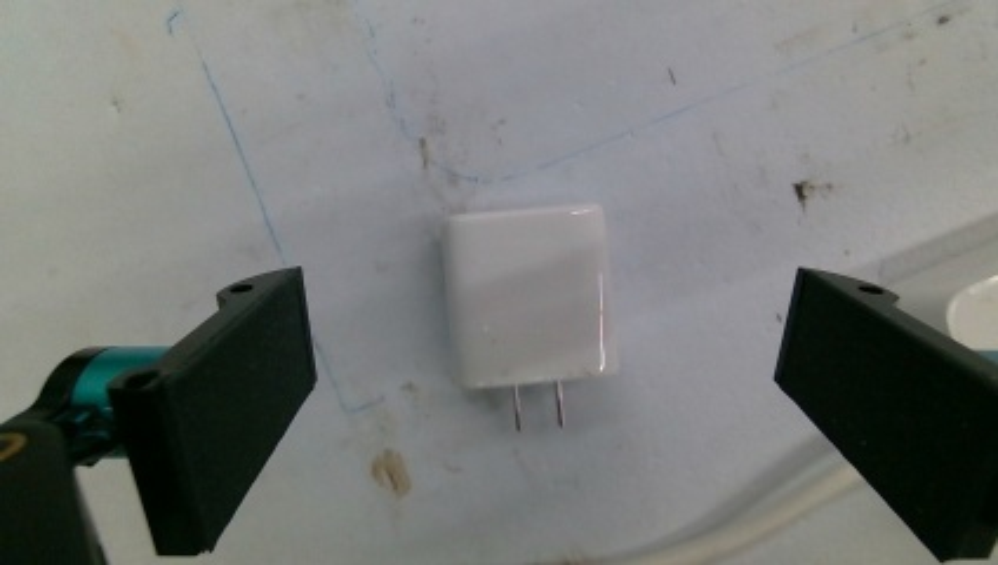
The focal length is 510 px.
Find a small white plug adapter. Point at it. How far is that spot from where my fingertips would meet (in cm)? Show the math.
Where the fingertips would meet: at (542, 316), depth ≈ 11.4 cm
Small white plug adapter: at (526, 293), depth ≈ 14.2 cm
Ahead = object depth - fingertip depth = 14.2 - 11.4 = 2.8 cm
Right of the fingertips ≈ -0.2 cm
Down from the fingertips ≈ -0.5 cm
Total distance = sqrt(ahead^2 + right^2 + down^2) = sqrt(2.8^2 + (-0.2)^2 + (-0.5)^2) = 2.9 cm
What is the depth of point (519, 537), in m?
0.17
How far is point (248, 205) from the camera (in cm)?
16.7
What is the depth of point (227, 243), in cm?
16.7
